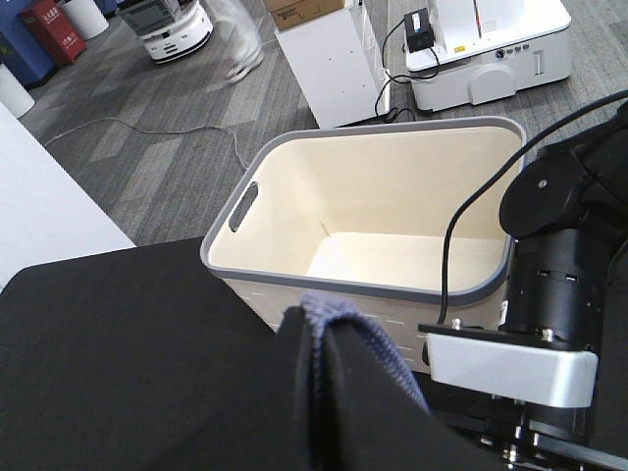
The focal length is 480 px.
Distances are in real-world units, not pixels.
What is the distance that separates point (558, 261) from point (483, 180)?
0.320 metres

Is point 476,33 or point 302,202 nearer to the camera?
point 302,202

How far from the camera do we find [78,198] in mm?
1452

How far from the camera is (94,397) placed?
2.550 feet

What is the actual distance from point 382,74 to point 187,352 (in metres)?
1.967

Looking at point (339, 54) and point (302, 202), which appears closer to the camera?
point (302, 202)

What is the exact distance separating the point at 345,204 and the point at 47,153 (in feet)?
3.296

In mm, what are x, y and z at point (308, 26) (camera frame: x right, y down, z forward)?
(-15, -785, 2041)

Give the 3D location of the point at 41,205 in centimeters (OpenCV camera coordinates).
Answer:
(-72.7, -2.3, 131.5)

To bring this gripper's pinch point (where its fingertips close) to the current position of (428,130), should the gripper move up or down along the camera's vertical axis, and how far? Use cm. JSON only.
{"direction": "up", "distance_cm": 14.2}

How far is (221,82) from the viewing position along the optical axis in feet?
10.900

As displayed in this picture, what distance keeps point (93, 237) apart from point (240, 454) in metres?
1.557

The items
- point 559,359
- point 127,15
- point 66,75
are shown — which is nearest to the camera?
point 559,359

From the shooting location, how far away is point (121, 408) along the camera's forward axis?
0.743 meters

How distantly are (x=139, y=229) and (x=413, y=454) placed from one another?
2.526 metres

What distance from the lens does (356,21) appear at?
2071mm

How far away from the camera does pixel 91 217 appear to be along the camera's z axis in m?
1.488

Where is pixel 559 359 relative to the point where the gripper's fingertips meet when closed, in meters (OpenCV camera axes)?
(0.157, 0.060, 0.189)

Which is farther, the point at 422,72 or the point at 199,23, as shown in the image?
the point at 199,23

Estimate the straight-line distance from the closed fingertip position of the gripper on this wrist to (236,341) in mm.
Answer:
660

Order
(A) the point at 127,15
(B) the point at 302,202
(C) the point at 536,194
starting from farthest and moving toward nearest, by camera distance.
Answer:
(A) the point at 127,15 → (B) the point at 302,202 → (C) the point at 536,194

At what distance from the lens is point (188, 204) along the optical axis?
2.432 metres

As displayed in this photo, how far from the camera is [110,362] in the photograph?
81.8cm

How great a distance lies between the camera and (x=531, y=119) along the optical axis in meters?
2.001

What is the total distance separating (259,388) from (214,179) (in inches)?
98.13

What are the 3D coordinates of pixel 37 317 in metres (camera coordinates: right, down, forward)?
(-0.552, 0.208, 0.984)

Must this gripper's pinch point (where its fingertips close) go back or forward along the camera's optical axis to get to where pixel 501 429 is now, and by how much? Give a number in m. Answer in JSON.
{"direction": "forward", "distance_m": 0.207}
